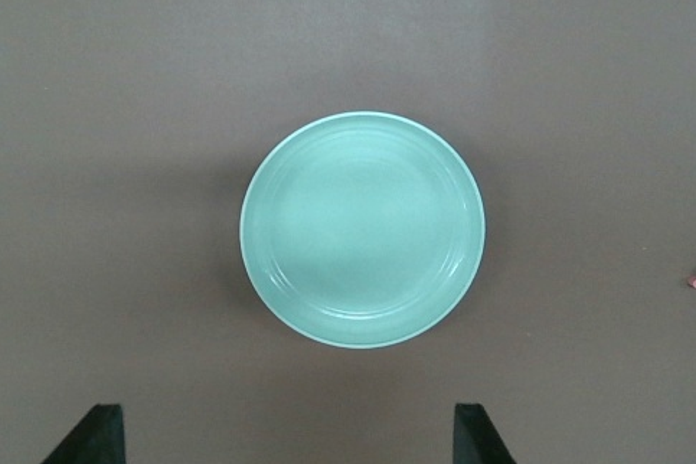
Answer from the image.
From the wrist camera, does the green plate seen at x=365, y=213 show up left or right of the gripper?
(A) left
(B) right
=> B
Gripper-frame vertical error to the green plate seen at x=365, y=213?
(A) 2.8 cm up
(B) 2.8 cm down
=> A
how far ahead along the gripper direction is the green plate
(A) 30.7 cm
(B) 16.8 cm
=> A
